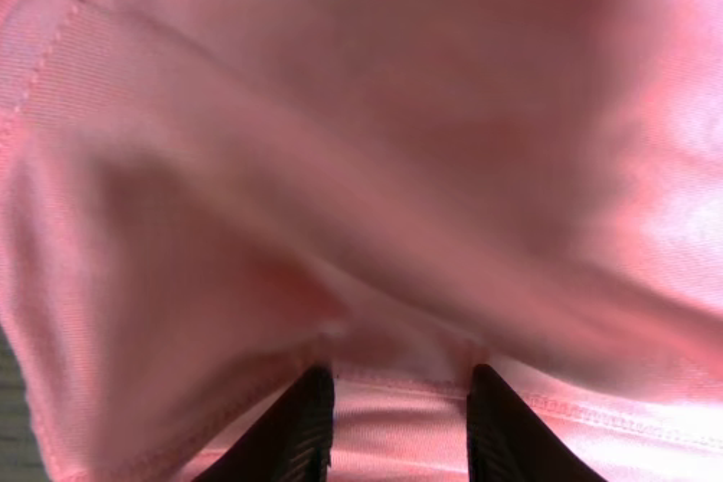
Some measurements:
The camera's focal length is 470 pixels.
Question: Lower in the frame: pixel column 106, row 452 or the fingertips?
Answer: Pixel column 106, row 452 is lower in the frame.

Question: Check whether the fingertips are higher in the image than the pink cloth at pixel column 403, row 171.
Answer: No.

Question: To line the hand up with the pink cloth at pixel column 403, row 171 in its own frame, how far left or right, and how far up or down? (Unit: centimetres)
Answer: Go 0.3 cm right and 4.2 cm up.

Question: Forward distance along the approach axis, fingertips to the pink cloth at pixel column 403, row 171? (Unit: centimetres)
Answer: 1.3 cm more.

